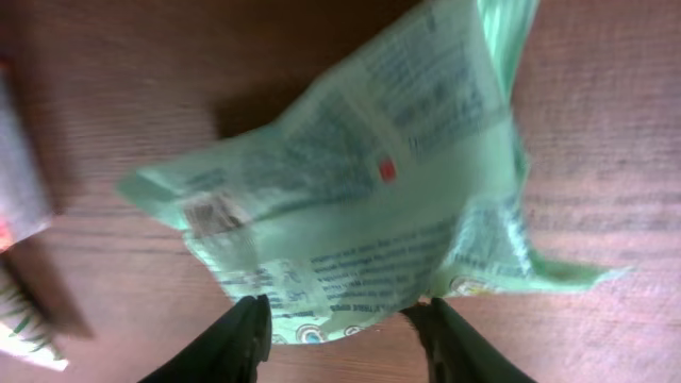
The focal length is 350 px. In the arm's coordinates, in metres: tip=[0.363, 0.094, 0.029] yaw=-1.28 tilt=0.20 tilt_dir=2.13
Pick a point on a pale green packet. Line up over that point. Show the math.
Pale green packet: pixel (344, 212)
Going straight down, the gripper lands at: (342, 295)
Offset right in the image ≈ 0.000 m
Offset up in the image ≈ 0.026 m
Image right, in the arm's axes = (cos(yaw), sin(yaw)) = (cos(-1.28), sin(-1.28)) = (0.287, -0.958)
Image up, in the arm's axes = (-sin(yaw), cos(yaw)) = (0.958, 0.287)
Move = offset right * image right + offset up * image up = 0.000 * (0.287, -0.958) + 0.026 * (0.958, 0.287) = (0.025, 0.007) m
Goal = tip + move = (0.363, 0.094) + (0.025, 0.007) = (0.388, 0.101) m
Distance to move = sqrt(0.025^2 + 0.007^2) = 0.026 m
Lined up already (within 0.02 m)? 0.026 >= 0.02, so no
